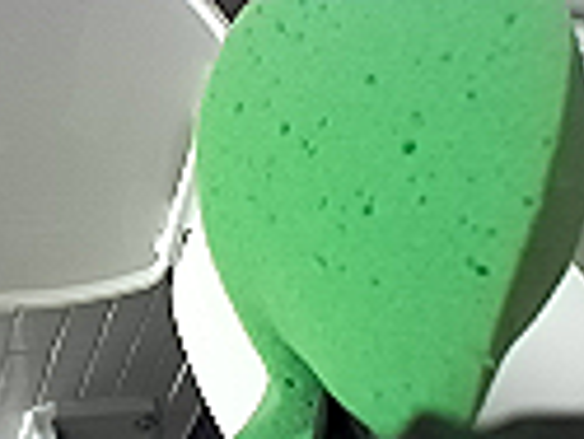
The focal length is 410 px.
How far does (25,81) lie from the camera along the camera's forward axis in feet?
1.136

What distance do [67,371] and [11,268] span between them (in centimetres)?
57.2

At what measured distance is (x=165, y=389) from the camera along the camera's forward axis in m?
1.064

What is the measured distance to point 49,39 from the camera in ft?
1.125

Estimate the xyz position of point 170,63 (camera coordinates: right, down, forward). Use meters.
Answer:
(-0.114, -0.148, 0.387)

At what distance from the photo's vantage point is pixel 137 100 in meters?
0.388

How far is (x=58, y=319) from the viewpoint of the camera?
784mm

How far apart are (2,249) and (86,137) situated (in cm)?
13.1

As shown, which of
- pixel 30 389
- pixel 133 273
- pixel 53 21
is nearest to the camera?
pixel 53 21

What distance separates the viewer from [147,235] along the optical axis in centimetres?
43.9

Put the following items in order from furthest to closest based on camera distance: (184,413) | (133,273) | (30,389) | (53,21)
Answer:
1. (184,413)
2. (30,389)
3. (133,273)
4. (53,21)

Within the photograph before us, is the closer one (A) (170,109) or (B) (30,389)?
(A) (170,109)

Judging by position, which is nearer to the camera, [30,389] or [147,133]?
[147,133]

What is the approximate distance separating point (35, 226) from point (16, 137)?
0.084 meters

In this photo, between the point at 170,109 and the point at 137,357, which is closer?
the point at 170,109

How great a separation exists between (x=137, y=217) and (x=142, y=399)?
782 mm

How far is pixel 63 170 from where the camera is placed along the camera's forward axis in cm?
38.3

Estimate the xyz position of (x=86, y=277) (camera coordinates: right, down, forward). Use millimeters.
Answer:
(-213, 61, 424)

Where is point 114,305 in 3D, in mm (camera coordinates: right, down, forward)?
(-366, 179, 845)

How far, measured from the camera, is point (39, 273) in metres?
0.402

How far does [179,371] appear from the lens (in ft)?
3.494

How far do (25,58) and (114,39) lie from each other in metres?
0.072

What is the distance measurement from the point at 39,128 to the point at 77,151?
0.035m
